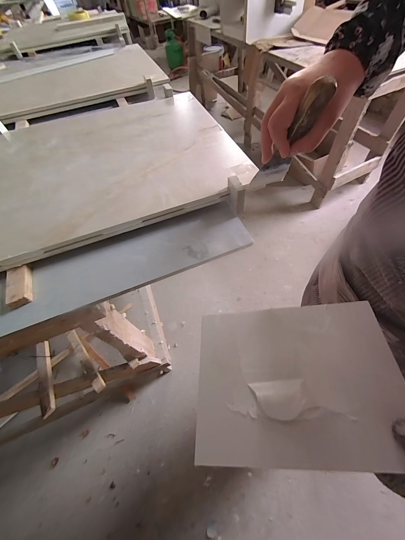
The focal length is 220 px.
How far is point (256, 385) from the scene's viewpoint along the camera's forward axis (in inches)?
9.39

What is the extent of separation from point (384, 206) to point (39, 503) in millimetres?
1386

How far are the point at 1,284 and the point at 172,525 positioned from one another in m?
0.981

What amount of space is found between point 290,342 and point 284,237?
50.31 inches

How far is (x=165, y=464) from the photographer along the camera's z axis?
2.969 feet

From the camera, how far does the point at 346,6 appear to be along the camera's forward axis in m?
1.236

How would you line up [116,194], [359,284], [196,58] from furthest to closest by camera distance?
[196,58] → [116,194] → [359,284]

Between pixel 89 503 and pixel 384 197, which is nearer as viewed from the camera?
pixel 384 197

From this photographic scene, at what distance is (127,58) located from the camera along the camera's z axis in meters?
0.788

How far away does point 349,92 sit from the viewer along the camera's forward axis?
250 mm

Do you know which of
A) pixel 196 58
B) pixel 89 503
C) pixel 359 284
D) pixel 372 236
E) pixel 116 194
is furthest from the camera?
pixel 196 58

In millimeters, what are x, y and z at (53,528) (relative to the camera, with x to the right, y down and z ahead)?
(-523, 915, 871)

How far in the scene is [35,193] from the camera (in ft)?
1.381

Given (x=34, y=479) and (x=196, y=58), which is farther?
(x=196, y=58)

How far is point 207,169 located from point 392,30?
0.288m

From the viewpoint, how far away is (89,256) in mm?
377

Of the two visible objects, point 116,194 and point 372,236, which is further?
point 116,194

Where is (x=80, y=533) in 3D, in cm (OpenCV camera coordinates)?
(-41.8, 91.7, 84.8)

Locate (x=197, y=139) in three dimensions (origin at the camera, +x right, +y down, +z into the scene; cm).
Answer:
(-0.7, -28.3, 47.7)

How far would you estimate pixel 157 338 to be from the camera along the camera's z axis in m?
0.891

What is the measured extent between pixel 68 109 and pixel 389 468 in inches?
36.71

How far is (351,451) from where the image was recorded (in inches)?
7.49

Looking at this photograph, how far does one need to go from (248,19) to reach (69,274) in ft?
5.687
